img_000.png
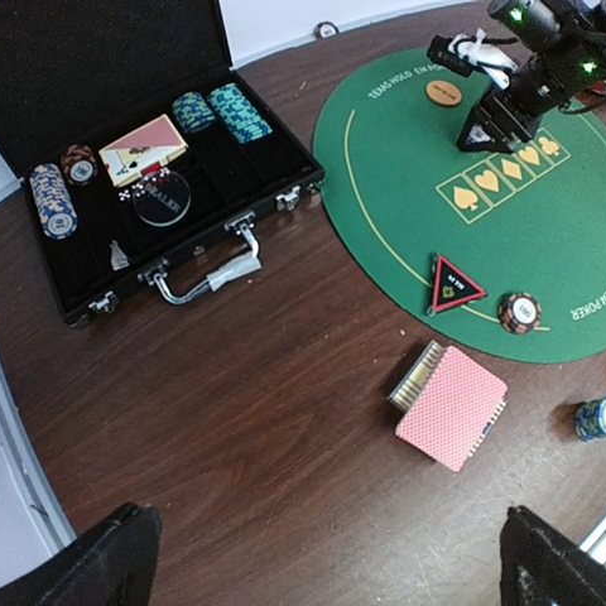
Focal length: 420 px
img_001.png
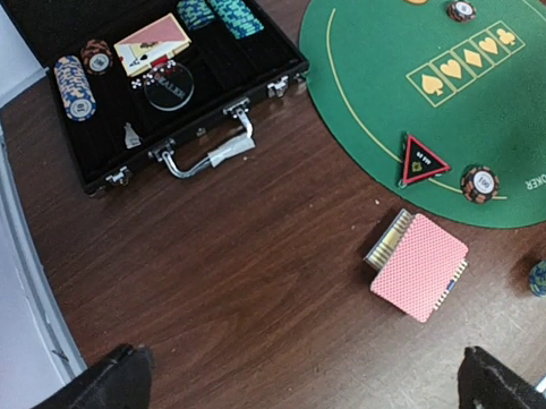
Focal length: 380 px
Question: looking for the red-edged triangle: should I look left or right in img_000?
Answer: right

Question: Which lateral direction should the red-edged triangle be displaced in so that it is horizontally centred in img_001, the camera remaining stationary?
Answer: left

